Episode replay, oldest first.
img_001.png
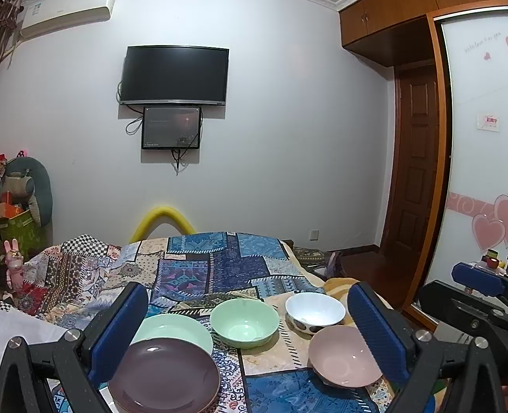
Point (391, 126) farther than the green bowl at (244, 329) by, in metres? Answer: About 1.65 m
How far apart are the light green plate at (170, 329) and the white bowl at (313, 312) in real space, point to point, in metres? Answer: About 0.35 m
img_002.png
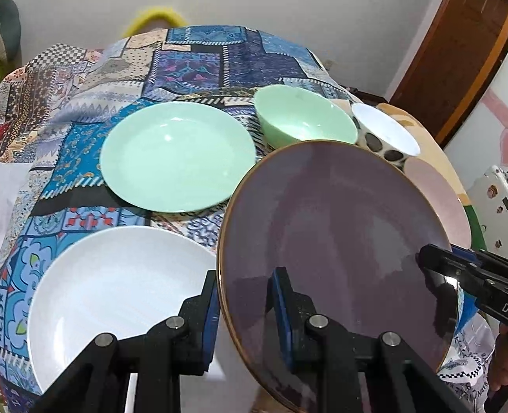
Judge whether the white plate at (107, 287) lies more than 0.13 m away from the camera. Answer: Yes
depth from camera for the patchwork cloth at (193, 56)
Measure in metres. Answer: About 0.59 m
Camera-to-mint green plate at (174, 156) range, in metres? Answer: About 0.27 m
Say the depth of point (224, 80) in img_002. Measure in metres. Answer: About 0.54 m
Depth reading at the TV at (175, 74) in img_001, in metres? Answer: About 1.40 m
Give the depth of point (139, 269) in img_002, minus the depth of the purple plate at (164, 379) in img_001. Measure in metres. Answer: -0.13 m
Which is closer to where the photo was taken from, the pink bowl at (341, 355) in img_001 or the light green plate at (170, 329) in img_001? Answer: The pink bowl
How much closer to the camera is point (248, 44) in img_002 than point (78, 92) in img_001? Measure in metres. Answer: 0.62 m
